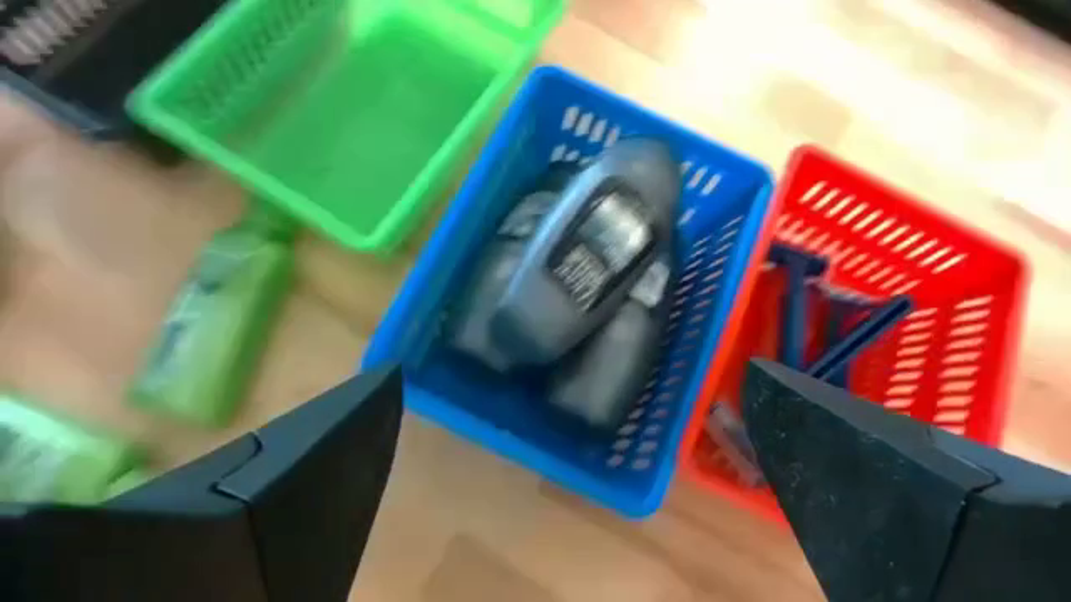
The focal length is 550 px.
1. In this photo, which way must the blue tray at x=501, y=393 travel vertically to reach the red tray at x=937, y=266: up or down?
up
2. Which way across the photo must the blue tray at x=501, y=393 be dragged so that it reaches the red tray at x=937, y=266? Answer right or left.
right
3. Looking at this image, is the blue tray at x=501, y=393 too wide for a gripper whose fingers open to 6in?
No.
